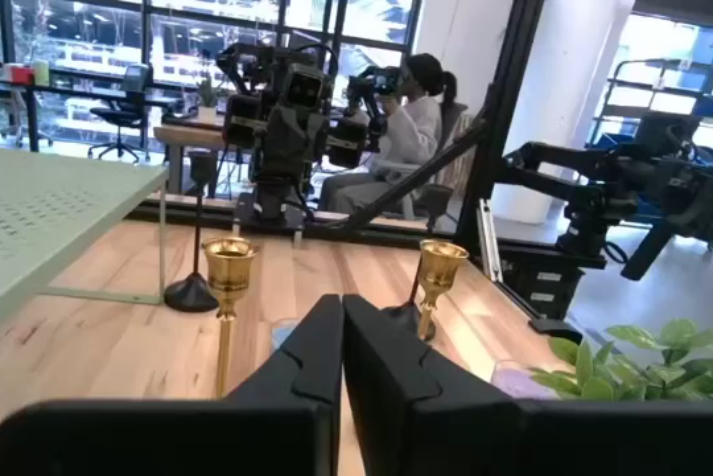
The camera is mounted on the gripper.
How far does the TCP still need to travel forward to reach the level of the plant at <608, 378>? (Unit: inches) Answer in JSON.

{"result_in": 3.6}

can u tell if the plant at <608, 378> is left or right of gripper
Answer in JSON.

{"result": "right"}

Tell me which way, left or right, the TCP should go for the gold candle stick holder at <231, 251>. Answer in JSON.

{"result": "left"}

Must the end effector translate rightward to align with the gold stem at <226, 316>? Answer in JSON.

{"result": false}

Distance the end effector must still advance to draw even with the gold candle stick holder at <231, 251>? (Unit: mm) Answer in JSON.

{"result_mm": 129}

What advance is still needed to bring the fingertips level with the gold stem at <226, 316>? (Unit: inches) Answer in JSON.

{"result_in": 5.0}

